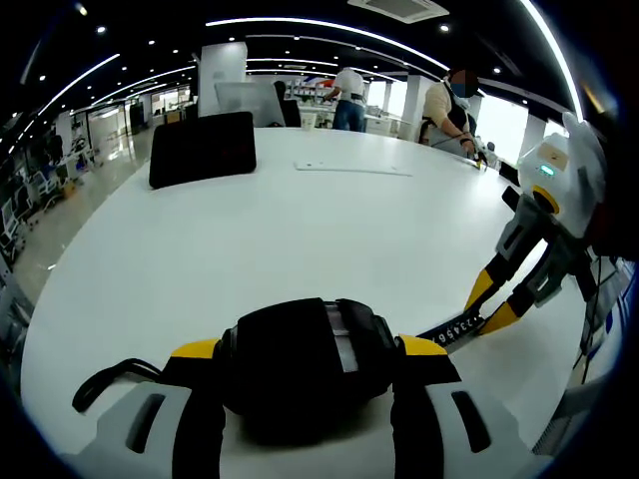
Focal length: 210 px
**What's the camera depth reading for the surface at (237, 250)?
a. 104.2 centimeters b. 48.0 centimeters c. 10.2 centimeters d. 22.1 centimeters**
d

**What's the camera depth reading for the surface at (308, 81)?
a. 500.1 centimeters b. 273.4 centimeters c. 149.5 centimeters**
a

**What's the camera depth reading for the surface at (257, 96)?
a. 27.3 centimeters b. 51.2 centimeters c. 96.2 centimeters d. 14.5 centimeters**
c

**What's the camera depth reading for the surface at (190, 241)?
a. 22.3 centimeters b. 15.4 centimeters**
a

**What's the camera depth reading for the surface at (330, 164)?
a. 47.6 centimeters b. 27.5 centimeters**
a

**What's the camera depth reading for the surface at (230, 182)?
a. 21.1 centimeters b. 35.8 centimeters**
b

